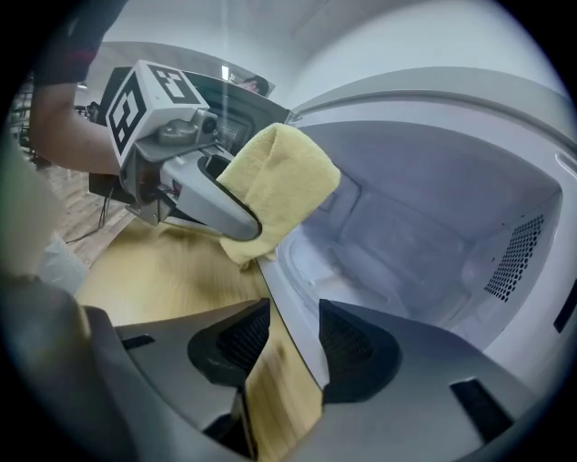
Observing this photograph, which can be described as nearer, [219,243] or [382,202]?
[219,243]

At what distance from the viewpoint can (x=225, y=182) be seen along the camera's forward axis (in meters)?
0.123

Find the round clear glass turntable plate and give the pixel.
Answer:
[370,267]

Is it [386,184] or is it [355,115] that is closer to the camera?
[355,115]

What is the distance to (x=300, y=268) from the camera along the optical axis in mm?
191

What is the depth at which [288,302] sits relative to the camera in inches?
5.67

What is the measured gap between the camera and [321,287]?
17.2cm

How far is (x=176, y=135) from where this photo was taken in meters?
0.098

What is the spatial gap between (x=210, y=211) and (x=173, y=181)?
50mm

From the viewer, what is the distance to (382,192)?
0.303m

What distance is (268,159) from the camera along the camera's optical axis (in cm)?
10.5

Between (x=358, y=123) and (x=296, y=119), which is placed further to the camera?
(x=296, y=119)

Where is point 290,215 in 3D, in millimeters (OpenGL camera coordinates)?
(2, 13, -117)

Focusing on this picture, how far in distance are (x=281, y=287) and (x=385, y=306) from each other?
0.601ft

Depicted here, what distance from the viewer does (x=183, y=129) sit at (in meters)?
0.103

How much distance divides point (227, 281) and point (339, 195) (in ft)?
1.095

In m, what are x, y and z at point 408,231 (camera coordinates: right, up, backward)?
(0.280, 0.000, -0.262)

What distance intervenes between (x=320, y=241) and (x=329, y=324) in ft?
0.851
